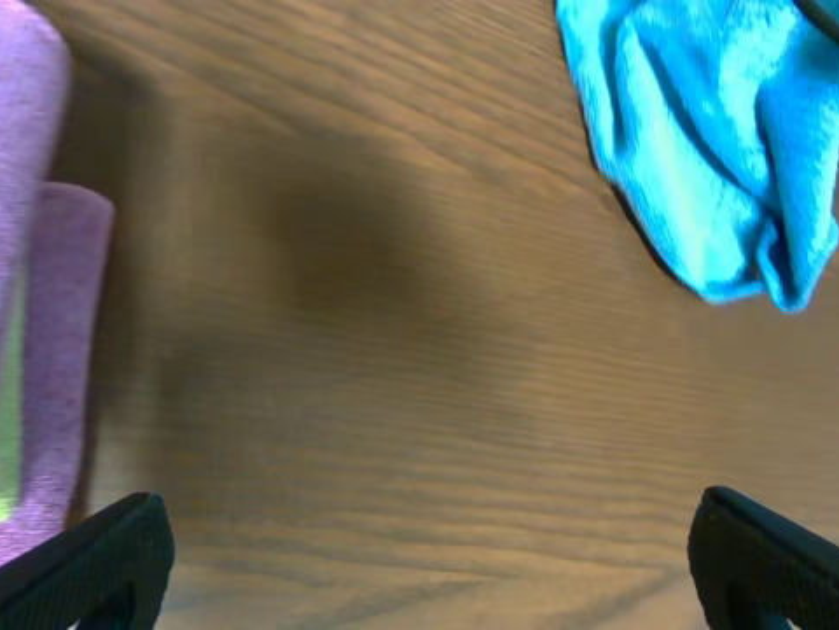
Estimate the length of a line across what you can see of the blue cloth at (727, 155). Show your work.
Real size ≈ 12.9 cm
Edges: (595, 155), (838, 155)
Size in pixels = 838 - 595 = 243 px
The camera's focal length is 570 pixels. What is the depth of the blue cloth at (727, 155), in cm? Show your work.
Distance = focal length · real size / size in pixels = 570 · 12.9 / 243 = 30.3 cm
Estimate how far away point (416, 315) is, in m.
0.247
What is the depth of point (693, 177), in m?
0.328
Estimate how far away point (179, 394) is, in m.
0.200
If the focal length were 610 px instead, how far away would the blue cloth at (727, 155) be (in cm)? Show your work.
Distance = focal length · real size / size in pixels = 610 · 12.9 / 243 = 32.4 cm
